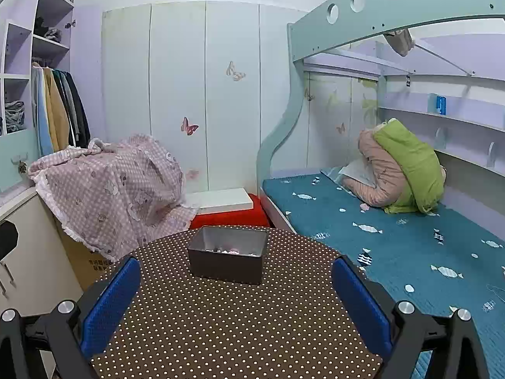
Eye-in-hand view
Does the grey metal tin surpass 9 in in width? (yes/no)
no

